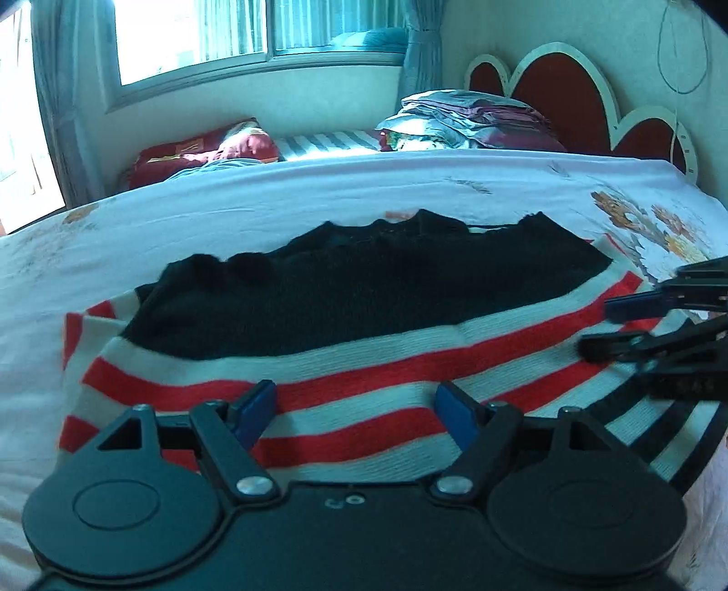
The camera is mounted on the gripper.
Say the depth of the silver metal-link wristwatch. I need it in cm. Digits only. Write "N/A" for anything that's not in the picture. N/A
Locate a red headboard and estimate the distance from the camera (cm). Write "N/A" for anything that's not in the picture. x=559, y=95, 109.9cm
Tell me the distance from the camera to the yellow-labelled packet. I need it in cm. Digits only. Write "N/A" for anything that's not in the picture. N/A
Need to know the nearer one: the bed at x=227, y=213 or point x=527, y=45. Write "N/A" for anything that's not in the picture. bed at x=227, y=213
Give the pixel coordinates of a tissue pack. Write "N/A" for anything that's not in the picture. N/A
